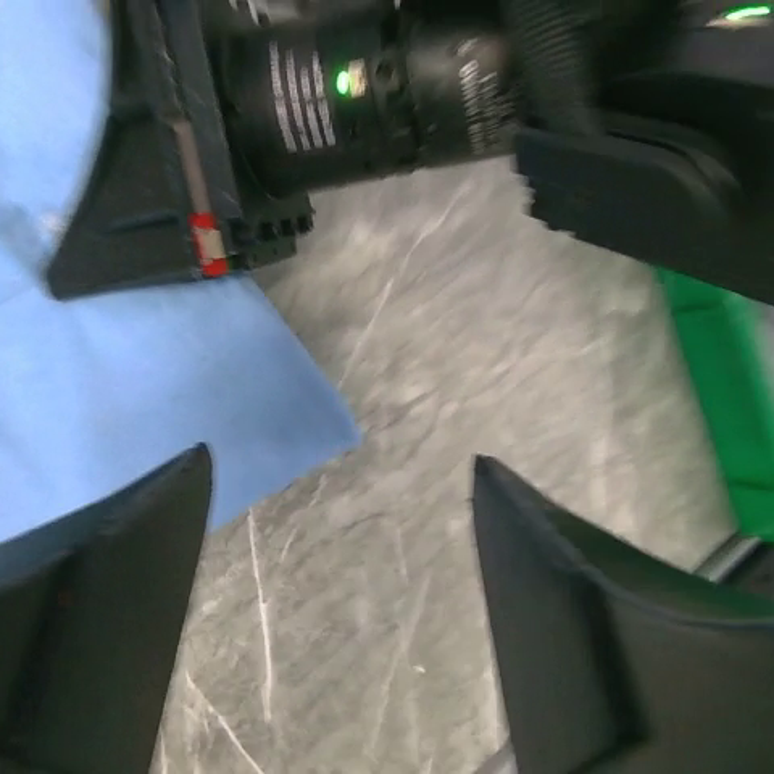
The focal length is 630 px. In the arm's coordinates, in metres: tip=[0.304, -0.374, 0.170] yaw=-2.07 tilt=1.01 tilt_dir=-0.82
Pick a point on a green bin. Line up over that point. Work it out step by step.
Green bin: pixel (731, 420)
Where the gripper would land: (205, 444)
Error right in the picture: about 0.328 m
Error up in the picture: about 0.013 m
Picture right, in the arm's axes = (cos(yaw), sin(yaw)) = (cos(-2.07), sin(-2.07)) = (-0.479, -0.878)
Picture up, in the arm's axes = (-sin(yaw), cos(yaw)) = (0.878, -0.479)
Move = error right * picture right + error up * picture up = 0.328 * (-0.479, -0.878) + 0.013 * (0.878, -0.479) = (-0.146, -0.294) m
Target = tip + move = (0.304, -0.374) + (-0.146, -0.294) = (0.158, -0.668) m
Distance to move = sqrt((-0.146)^2 + (-0.294)^2) = 0.328 m
Already lined up (within 0.02 m)? 0.328 >= 0.02, so no
